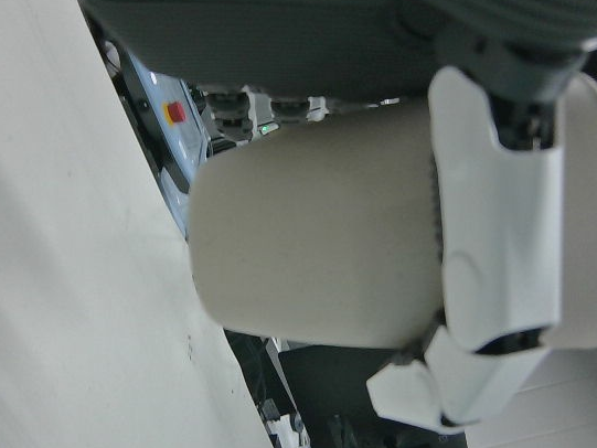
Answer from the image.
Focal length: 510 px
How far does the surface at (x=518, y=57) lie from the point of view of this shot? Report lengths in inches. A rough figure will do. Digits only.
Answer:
3
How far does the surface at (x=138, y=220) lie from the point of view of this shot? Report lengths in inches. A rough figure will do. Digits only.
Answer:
20
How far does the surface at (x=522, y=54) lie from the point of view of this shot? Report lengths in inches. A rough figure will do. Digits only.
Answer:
3
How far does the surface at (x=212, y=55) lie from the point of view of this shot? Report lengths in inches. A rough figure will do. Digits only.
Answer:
3
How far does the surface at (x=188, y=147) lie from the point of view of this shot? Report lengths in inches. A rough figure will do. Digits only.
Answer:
28
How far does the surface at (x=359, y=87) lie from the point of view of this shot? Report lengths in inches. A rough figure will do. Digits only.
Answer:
4
